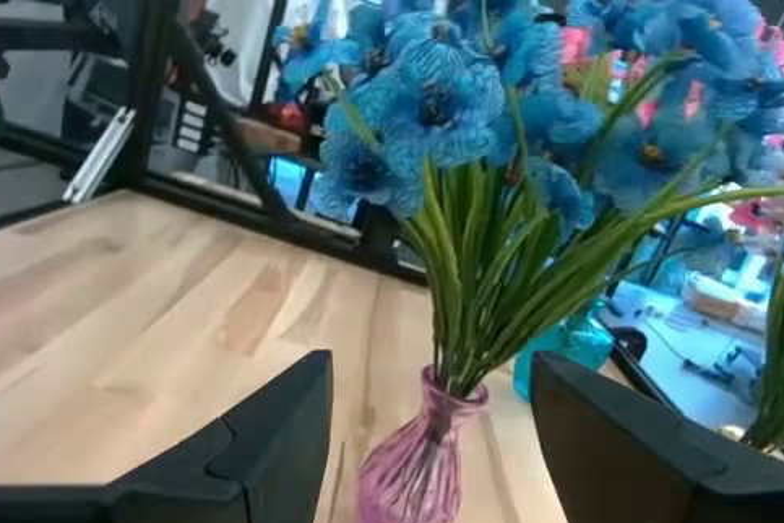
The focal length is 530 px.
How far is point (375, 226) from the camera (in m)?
0.775
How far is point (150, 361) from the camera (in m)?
0.398
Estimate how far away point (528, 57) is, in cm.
18.7
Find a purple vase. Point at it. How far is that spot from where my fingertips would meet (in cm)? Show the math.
Where the fingertips would meet: at (446, 376), depth: about 10.9 cm
Purple vase: at (409, 494), depth: about 27.7 cm
Ahead = object depth - fingertip depth = 27.7 - 10.9 = 16.8 cm
Right of the fingertips: about -0.3 cm
Down from the fingertips: about 9.1 cm
Total distance = sqrt(ahead^2 + right^2 + down^2) = sqrt(16.8^2 + (-0.3)^2 + 9.1^2) = 19.1 cm
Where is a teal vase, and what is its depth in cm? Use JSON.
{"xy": [580, 338], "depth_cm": 51.4}
